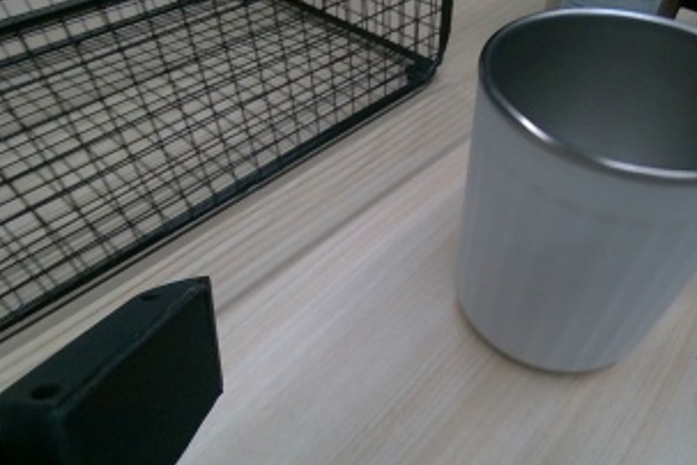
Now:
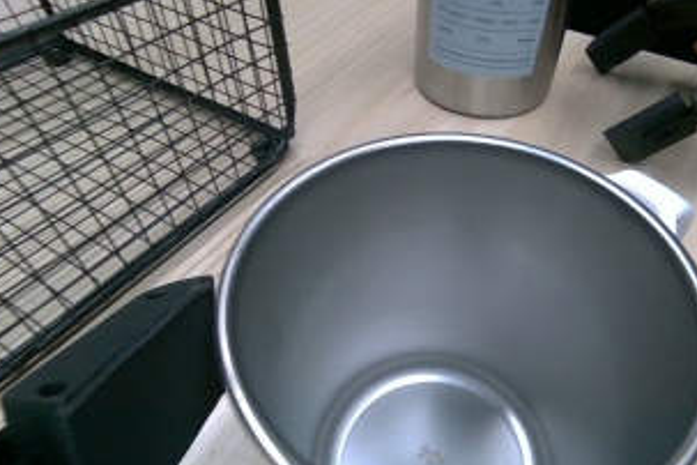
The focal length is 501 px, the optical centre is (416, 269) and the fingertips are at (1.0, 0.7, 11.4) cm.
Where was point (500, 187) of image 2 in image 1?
[642, 60]
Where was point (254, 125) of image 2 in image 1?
[402, 53]
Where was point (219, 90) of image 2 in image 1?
[376, 21]
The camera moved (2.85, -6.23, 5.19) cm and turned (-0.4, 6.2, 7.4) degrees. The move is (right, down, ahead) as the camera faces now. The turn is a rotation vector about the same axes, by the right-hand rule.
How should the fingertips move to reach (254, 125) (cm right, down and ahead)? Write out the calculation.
In image 1: (402, 53)
Lens distortion: small
Corrected for the turn = (402, 53) rotated by (0.4, -6.2, -7.4) degrees = (319, 53)
Shift in y = 53 - 125 = -72 px
Pixels from centre = 53 - 269 = -216 px
Depth = (focal length · move down - pixels from centre · move ahead) / shift = (501 · (-6.23) - (-216) · 5.19) / (-72) = (-3121.23 - (-1121.04)) / (-72) = -2000.19 / (-72) = 27.8 cm
Right of the camera = (x - centre x) · depth / focal length = (254 - 416) · 27.8 / 501 = -9.0 cm
Down from the camera = (y - centre y) · depth / focal length = (125 - 269) · 27.8 / 501 = -8.0 cm
Offset = (right, down, depth) - fingertips = (-9.0, -8.0, 27.8) - (1.0, 0.7, 11.4) = (-10.0, -8.7, 16.4) cm
If I closed now, would that point be between the fingertips? no
